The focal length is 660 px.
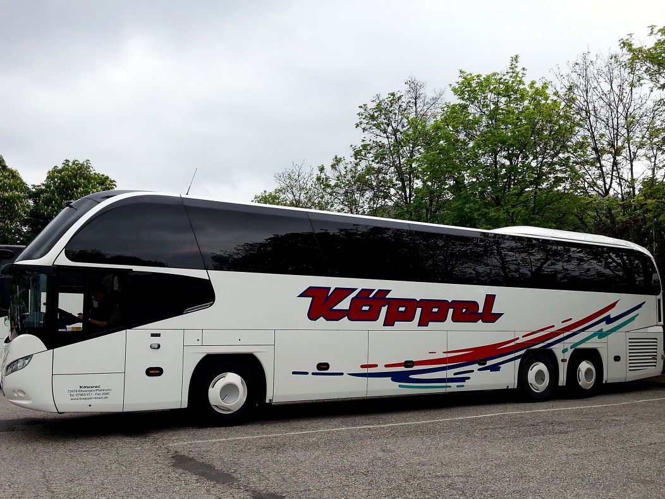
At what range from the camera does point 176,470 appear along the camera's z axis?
22.5ft

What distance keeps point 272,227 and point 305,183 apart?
35584 mm

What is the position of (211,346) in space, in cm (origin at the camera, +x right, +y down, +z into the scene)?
(-179, 143, 982)

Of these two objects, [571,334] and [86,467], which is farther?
[571,334]

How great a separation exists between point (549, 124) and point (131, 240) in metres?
20.8

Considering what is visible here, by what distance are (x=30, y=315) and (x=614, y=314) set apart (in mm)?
12278

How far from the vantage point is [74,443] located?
27.7ft

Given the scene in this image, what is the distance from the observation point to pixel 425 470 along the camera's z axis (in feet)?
22.8

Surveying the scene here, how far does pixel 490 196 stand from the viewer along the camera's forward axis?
26.6 metres

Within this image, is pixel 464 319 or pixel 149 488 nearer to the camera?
pixel 149 488

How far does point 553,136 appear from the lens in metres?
25.6

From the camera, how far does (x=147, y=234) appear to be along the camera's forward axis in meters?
9.47

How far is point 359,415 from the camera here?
11.4 m

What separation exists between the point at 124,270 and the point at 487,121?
2180 centimetres

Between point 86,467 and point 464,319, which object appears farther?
point 464,319

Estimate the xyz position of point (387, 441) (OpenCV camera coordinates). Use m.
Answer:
(0.73, 2.53, 8.71)

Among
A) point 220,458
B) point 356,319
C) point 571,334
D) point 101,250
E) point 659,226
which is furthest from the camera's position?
point 659,226

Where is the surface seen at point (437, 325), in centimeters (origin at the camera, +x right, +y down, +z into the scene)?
(196, 141, 1232)

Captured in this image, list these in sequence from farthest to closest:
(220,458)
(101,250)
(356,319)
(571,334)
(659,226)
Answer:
(659,226), (571,334), (356,319), (101,250), (220,458)

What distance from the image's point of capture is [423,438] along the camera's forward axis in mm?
8943

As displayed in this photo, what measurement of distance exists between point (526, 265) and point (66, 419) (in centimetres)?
920

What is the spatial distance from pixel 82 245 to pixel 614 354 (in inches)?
468

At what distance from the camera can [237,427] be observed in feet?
32.3
